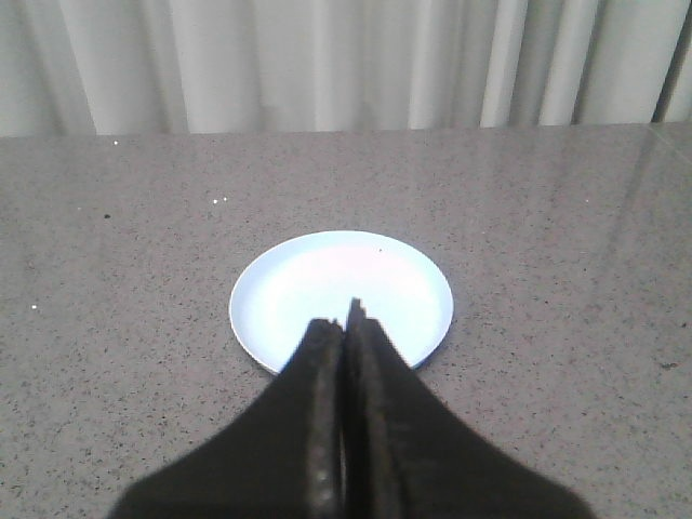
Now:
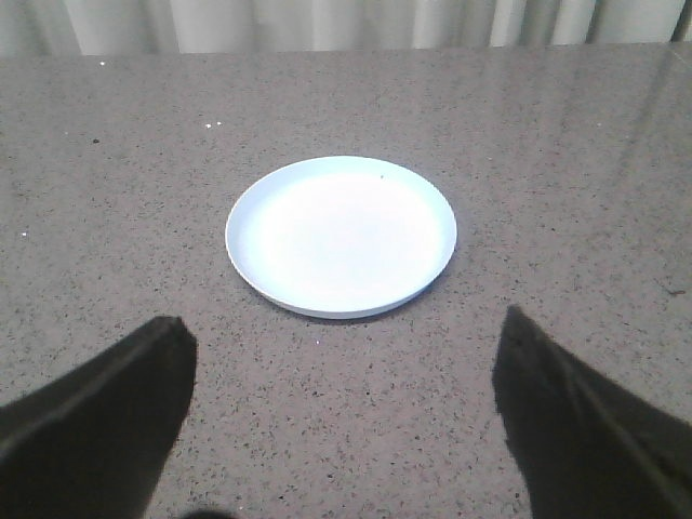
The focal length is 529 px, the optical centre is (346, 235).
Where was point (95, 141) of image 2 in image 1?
[106, 216]
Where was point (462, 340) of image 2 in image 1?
[460, 413]
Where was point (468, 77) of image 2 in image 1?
[461, 155]
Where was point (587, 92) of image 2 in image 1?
[574, 170]
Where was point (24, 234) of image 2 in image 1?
[34, 306]
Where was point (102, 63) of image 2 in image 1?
[115, 142]
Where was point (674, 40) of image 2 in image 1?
[655, 121]
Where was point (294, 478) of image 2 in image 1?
out of view
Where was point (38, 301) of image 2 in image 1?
[44, 374]
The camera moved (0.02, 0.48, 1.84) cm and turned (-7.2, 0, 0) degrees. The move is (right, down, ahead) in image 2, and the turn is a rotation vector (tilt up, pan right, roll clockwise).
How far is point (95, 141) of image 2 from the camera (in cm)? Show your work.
Same point in image 1: (106, 216)
Lens distortion: small
With the camera's turn undone = (106, 216) rotated by (7.2, 0, 0) degrees = (103, 149)
Disparity in x = 103 - 95 = 8 px, too small to triangulate
Estimated depth ≈ 55.4 cm
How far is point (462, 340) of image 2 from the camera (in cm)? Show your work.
Same point in image 1: (460, 413)
Lens distortion: small
With the camera's turn undone = (460, 413) rotated by (7.2, 0, 0) degrees = (456, 342)
Disparity in x = 456 - 462 = -6 px, too small to triangulate
Estimated depth ≈ 36.3 cm
